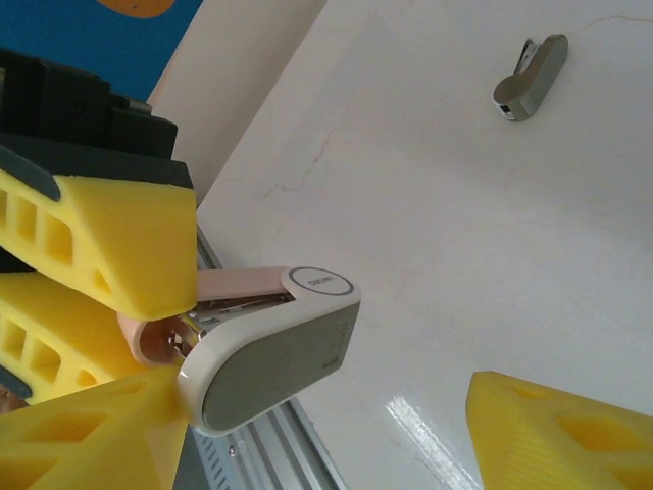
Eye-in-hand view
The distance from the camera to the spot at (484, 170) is 0.329 m.
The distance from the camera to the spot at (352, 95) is 0.478 m.
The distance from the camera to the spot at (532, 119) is 0.315 m.
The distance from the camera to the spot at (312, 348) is 0.108 m.
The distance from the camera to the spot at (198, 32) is 0.592 m.
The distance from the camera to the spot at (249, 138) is 0.618 m.
